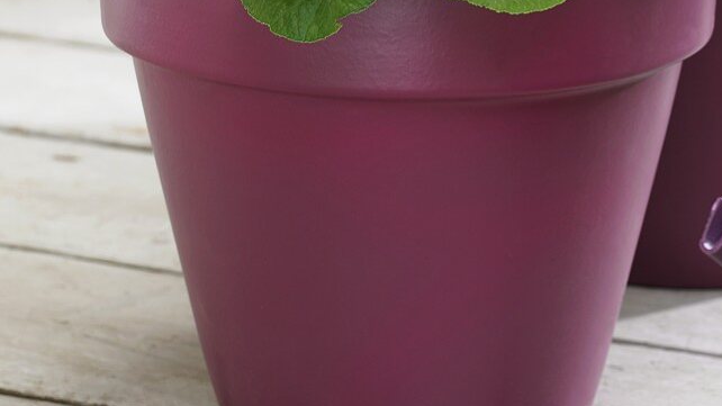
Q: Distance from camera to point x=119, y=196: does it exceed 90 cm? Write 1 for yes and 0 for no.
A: 1
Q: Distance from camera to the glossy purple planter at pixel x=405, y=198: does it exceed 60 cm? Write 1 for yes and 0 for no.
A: 1
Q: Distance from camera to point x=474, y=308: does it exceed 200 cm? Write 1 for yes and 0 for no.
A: 0
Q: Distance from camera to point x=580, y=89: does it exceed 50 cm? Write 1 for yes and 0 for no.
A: 1
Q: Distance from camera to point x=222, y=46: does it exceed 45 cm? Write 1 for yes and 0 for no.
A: 1
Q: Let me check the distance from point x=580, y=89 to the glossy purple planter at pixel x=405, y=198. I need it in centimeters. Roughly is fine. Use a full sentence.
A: The direct distance between point x=580, y=89 and the glossy purple planter at pixel x=405, y=198 works out to 8 cm.
